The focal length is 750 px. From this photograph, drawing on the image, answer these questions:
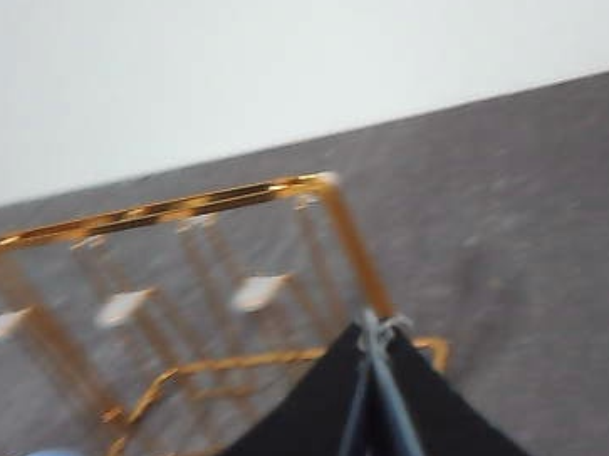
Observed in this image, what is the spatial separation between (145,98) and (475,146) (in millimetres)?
409

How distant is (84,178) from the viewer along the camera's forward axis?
1.000 m

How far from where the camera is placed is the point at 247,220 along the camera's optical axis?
0.761 meters

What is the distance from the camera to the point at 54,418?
23.60 inches

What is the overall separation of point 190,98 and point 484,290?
19.26 inches

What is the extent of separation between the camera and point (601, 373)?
425 millimetres

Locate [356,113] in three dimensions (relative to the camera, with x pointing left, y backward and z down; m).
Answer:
(-0.059, -0.848, -0.130)

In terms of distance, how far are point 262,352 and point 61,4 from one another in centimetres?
50.7

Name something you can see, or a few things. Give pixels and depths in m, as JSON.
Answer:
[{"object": "rack", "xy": [190, 297], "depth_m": 0.677}]

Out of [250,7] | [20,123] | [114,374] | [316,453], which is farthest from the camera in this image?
[20,123]

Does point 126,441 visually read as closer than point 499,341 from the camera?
No

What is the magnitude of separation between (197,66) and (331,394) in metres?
0.801

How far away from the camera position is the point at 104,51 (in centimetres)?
88.3

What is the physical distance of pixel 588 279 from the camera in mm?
494

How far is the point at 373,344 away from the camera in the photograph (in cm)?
11.8

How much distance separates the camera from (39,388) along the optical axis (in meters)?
0.643

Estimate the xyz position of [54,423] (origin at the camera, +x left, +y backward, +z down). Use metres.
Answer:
(0.184, -0.593, 0.145)

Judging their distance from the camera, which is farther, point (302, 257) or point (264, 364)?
point (302, 257)
